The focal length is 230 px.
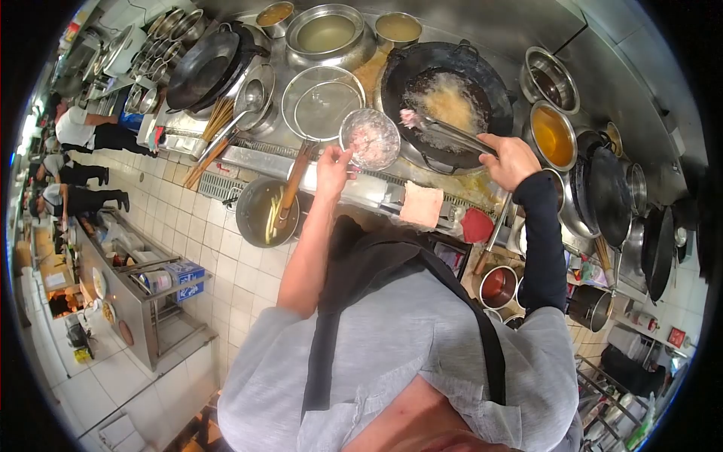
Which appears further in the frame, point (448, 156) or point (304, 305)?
point (448, 156)

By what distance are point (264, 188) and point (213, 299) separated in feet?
3.98

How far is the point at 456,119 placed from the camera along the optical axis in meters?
0.66

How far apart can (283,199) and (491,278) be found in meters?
0.82

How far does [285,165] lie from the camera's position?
772mm

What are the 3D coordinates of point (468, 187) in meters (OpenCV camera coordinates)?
(0.400, -0.143, 0.789)

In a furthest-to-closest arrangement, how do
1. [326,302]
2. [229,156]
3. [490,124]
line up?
[229,156]
[490,124]
[326,302]

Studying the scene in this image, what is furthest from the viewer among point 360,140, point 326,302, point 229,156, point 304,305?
point 229,156

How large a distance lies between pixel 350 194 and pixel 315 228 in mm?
286

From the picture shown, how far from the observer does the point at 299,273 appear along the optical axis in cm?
44.4

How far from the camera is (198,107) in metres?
0.73

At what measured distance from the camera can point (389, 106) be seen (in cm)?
68.2

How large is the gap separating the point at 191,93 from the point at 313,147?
2.010 feet

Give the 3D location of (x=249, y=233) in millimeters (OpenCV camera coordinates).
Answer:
(-528, 35, 1002)

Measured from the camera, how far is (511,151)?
0.29m

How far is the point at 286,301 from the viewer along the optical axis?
41.9 cm

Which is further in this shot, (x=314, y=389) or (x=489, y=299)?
(x=489, y=299)

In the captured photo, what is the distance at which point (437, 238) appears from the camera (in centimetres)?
105.0

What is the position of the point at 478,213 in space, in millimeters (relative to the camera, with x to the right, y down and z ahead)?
(399, -43, 721)

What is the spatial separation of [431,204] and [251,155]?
66.7 centimetres

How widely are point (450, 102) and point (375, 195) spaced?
1.353 ft

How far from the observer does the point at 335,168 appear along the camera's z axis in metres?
0.49
